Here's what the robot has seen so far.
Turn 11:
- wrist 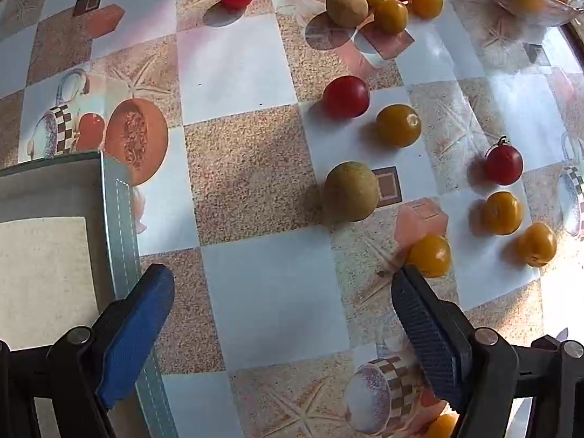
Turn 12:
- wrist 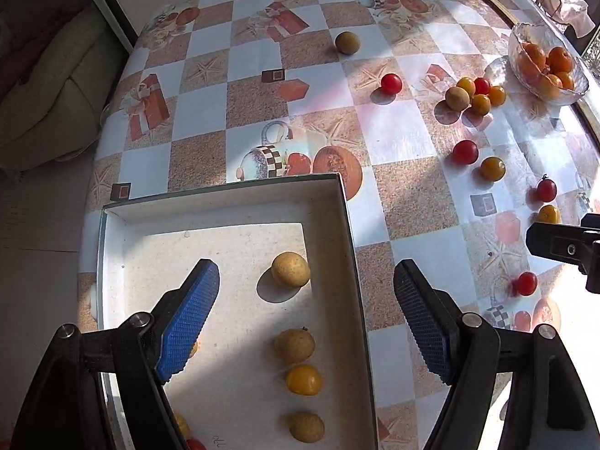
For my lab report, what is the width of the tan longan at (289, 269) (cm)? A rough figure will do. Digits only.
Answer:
3
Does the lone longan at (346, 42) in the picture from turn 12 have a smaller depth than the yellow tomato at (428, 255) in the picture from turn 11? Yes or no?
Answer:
no
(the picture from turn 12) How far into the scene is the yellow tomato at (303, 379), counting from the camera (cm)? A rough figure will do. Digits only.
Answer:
16
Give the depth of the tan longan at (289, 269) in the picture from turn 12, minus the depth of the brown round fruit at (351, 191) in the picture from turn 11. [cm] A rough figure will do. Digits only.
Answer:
4
